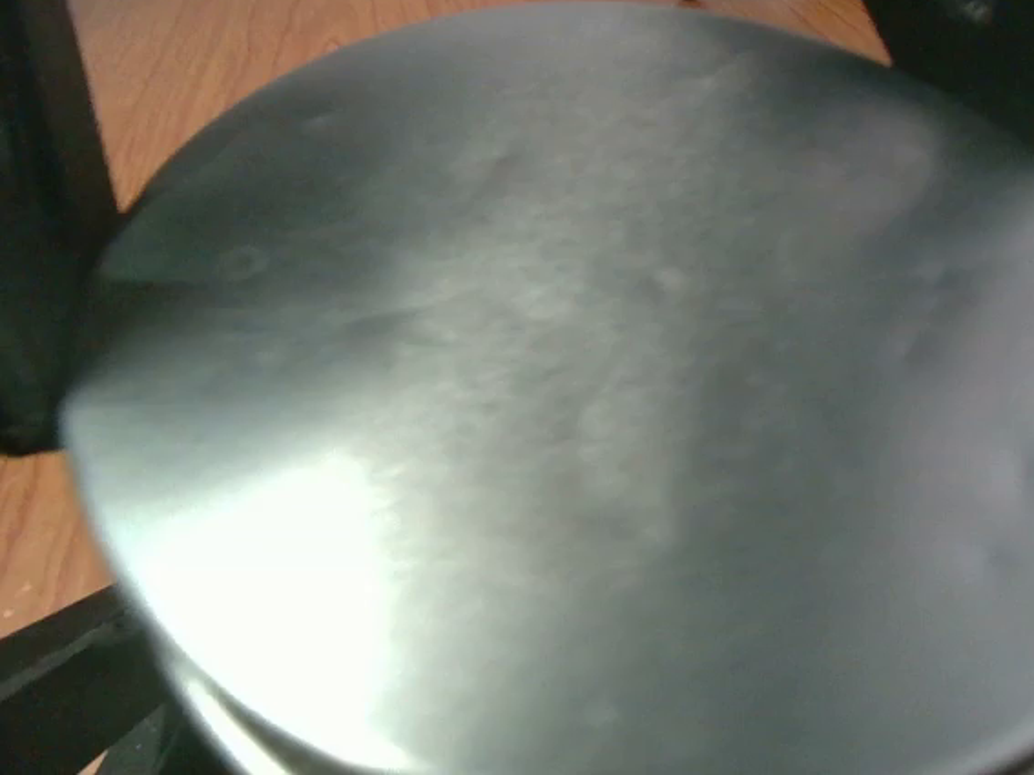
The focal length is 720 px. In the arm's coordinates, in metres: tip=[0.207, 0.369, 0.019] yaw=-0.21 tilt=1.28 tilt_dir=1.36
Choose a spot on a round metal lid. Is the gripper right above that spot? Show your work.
Round metal lid: pixel (589, 391)
Spot straight below the gripper: (592, 589)
Offset right in the image: about -0.001 m
Offset up in the image: about -0.016 m (measured parallel to the ground, though from here the point appears above the landing spot)
Image right, in the arm's axes = (cos(yaw), sin(yaw)) = (cos(-0.21), sin(-0.21)) = (0.978, -0.208)
Image up, in the arm's axes = (-sin(yaw), cos(yaw)) = (0.208, 0.978)
Move = offset right * image right + offset up * image up = -0.001 * (0.978, -0.208) + (-0.016) * (0.208, 0.978) = (-0.004, -0.015) m
New position = tip + move = (0.207, 0.369) + (-0.004, -0.015) = (0.203, 0.354) m
Length of the move = sqrt((-0.004)^2 + (-0.015)^2) = 0.016 m
Lined up (within 0.02 m)? 0.016 < 0.02, so yes
